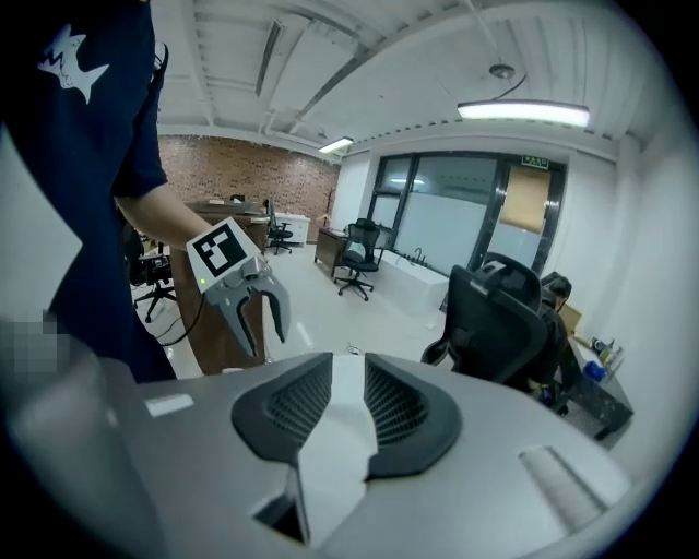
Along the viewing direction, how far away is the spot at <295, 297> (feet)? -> ~6.7 ft
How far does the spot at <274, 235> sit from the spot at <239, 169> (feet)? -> ~6.1 ft
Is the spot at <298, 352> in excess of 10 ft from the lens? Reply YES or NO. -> NO
